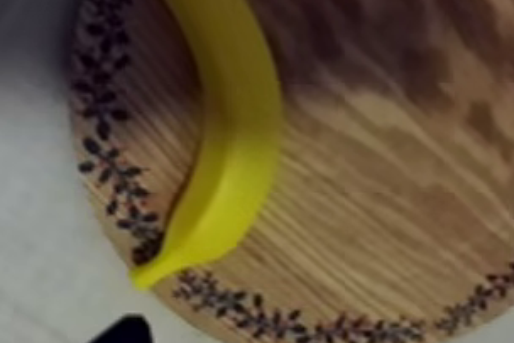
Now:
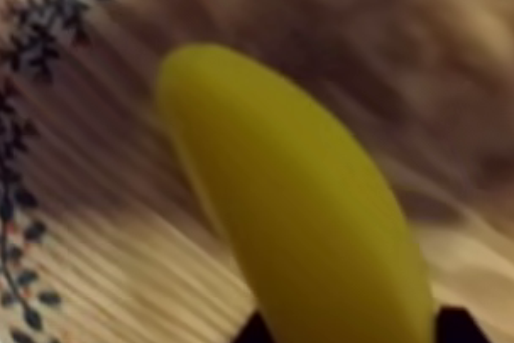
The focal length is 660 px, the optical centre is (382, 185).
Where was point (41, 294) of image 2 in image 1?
[114, 111]
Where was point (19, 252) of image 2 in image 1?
[106, 77]
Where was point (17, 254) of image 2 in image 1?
[104, 78]
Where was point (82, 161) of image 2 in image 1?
[164, 18]
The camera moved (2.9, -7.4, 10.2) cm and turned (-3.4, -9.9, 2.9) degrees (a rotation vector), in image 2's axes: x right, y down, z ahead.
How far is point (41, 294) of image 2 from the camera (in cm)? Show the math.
Same point in image 1: (114, 111)
Lens distortion: too large to triangulate
Depth by eye ≈ 16.9 cm
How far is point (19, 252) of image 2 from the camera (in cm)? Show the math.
Same point in image 1: (106, 77)
Lens distortion: too large to triangulate
Depth by eye ≈ 16.2 cm
